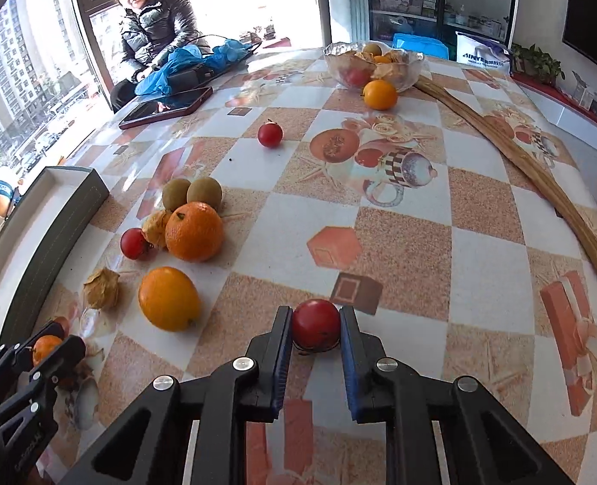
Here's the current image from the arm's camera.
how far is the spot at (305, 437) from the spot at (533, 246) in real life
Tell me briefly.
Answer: 189 mm or so.
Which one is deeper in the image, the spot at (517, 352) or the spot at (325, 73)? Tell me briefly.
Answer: Probably the spot at (325, 73).
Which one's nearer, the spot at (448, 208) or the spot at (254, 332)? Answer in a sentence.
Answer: The spot at (254, 332) is nearer.
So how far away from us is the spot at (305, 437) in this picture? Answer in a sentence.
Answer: It's about 98 mm away.
